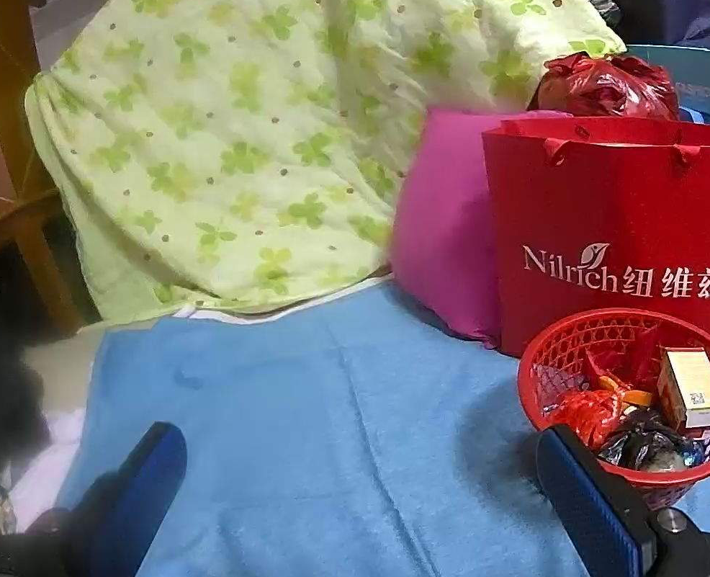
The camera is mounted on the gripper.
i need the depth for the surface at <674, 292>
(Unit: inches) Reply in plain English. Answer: It's 15.3 inches away.
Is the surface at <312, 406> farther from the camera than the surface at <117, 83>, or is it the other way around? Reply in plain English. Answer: Probably the surface at <117, 83>.
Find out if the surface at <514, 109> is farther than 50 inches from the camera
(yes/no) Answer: No
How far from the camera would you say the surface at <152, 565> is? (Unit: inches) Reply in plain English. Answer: Roughly 16.3 inches.
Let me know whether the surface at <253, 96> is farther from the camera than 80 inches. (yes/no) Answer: No
